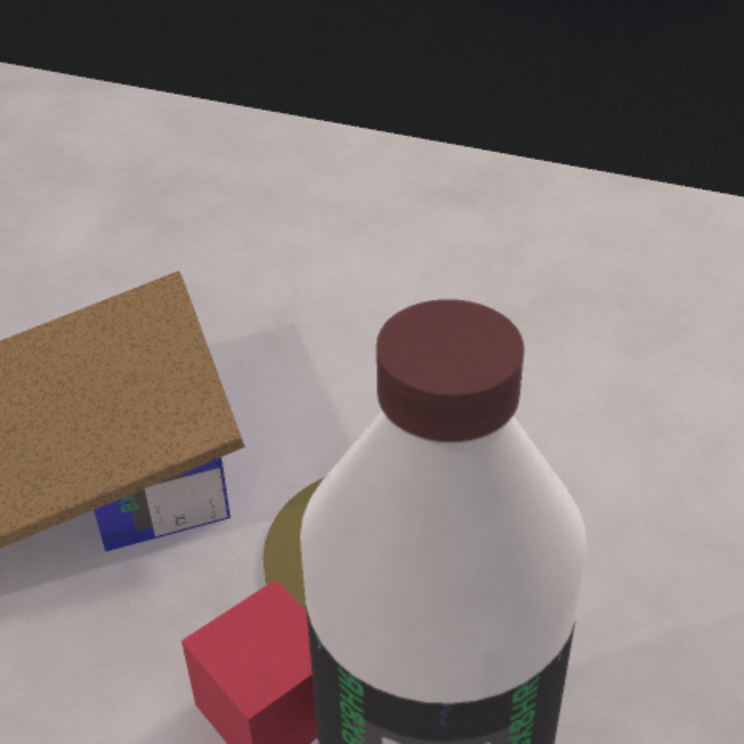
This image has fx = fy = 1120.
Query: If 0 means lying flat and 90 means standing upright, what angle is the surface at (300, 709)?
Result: 90 deg
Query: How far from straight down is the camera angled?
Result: 48 deg
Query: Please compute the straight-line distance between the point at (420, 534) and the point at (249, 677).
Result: 137 mm
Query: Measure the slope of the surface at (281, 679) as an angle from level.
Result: 0 deg
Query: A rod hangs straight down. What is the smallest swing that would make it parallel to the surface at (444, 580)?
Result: 29 deg
